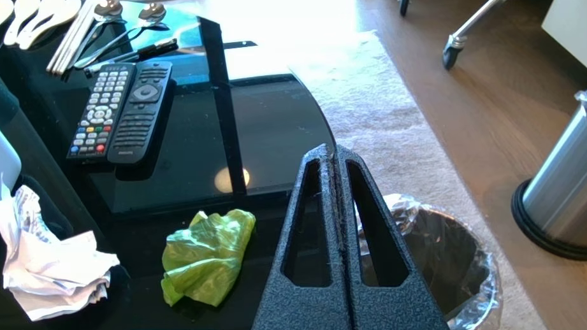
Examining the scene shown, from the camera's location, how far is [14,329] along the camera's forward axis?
35.9 cm

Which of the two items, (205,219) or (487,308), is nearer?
(205,219)

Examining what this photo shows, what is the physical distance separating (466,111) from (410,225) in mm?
765

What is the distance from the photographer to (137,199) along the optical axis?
0.459 metres

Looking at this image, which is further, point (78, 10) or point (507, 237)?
point (507, 237)

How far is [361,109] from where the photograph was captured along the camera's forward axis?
1241 millimetres

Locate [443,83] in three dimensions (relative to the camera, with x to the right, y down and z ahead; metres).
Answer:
(0.482, -0.259, 1.328)

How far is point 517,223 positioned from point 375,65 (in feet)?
2.265

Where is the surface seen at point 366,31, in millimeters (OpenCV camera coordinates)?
(269, -490, 1546)

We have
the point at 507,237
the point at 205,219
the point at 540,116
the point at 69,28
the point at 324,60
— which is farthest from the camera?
the point at 324,60

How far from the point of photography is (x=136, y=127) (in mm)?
515

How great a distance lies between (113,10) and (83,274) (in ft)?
1.757

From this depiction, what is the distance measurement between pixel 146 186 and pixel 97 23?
0.396 meters

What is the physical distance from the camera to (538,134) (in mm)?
1165

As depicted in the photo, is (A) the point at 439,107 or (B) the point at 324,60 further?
(B) the point at 324,60

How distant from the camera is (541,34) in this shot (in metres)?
1.523

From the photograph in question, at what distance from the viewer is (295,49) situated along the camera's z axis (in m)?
1.473

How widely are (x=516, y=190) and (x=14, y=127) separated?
102.8 centimetres

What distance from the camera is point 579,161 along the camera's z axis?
2.550 ft

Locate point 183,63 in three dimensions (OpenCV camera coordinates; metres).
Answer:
(-0.168, -0.155, 0.642)

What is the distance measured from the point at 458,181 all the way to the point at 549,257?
0.264 m

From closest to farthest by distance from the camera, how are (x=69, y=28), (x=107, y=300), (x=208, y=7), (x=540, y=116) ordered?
1. (x=107, y=300)
2. (x=69, y=28)
3. (x=540, y=116)
4. (x=208, y=7)

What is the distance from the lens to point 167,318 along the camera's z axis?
363 mm
